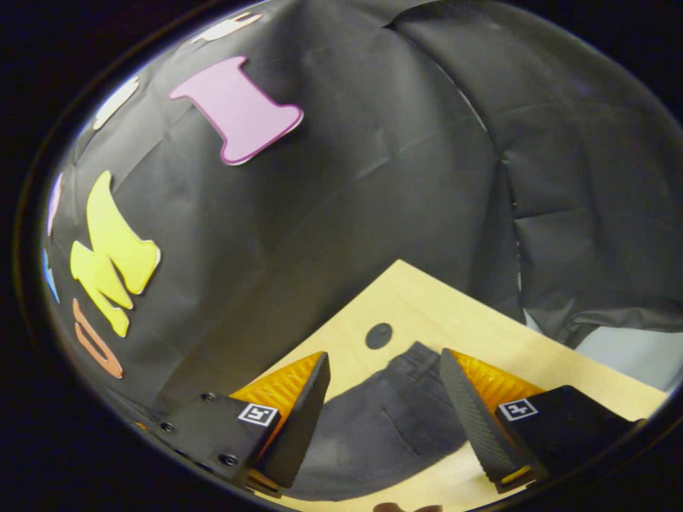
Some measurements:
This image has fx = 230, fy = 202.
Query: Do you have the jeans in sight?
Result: yes
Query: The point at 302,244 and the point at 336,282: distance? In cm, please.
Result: Estimated: 12.4 cm.
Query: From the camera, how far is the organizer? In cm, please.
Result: I don't see any organizer in this image.
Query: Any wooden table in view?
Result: yes
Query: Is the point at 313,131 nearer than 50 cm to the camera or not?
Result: yes
